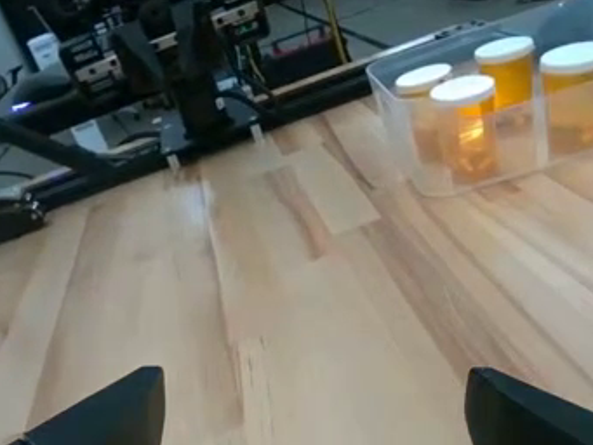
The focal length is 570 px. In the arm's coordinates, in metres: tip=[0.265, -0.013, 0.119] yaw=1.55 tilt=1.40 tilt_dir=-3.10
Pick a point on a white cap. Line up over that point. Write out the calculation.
White cap: pixel (573, 59)
Spot straight below the gripper: below the image
Error right in the image ≈ 0.194 m
Error up in the image ≈ 0.337 m
Image right, in the arm's axes = (cos(yaw), sin(yaw)) = (cos(1.55), sin(1.55)) = (0.021, 1.000)
Image up, in the arm's axes = (-sin(yaw), cos(yaw)) = (-1.000, 0.021)
Move = error right × image right + error up × image up = 0.194 × (0.021, 1.000) + 0.337 × (-1.000, 0.021) = (-0.333, 0.201) m
Goal = tip + move = (0.265, -0.013) + (-0.333, 0.201) = (-0.068, 0.188) m
Length of the move = √((-0.333)² + 0.201²) = 0.389 m
Lined up before moving (within 0.02 m)? 0.389 ≥ 0.02, so no
